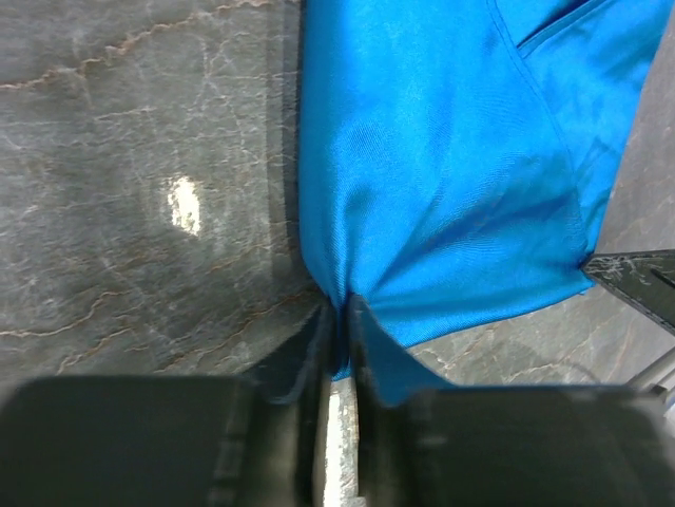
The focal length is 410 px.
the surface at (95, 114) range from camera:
0.099 m
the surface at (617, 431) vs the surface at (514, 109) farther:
The surface at (514, 109)
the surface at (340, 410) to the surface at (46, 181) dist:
0.129 m
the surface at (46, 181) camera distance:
0.096 m
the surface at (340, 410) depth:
0.169 m
